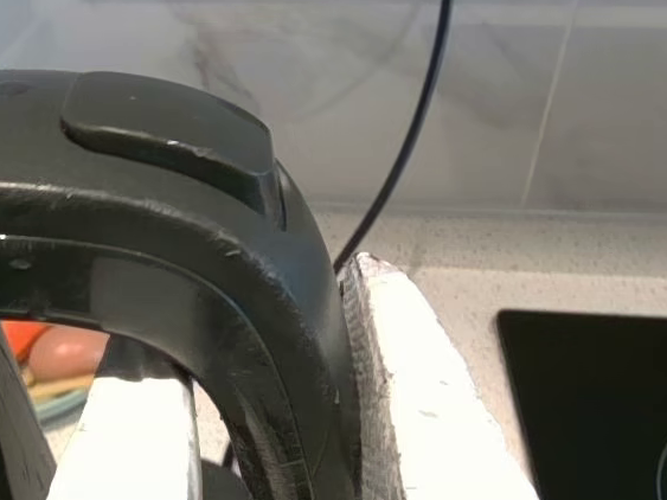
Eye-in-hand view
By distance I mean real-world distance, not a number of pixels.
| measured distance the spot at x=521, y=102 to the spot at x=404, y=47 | 90 mm |
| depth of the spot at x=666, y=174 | 597 mm |
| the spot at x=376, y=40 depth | 538 mm |
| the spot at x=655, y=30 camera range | 542 mm |
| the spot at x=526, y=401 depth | 491 mm |
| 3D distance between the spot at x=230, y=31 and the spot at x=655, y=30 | 271 mm |
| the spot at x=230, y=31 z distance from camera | 531 mm |
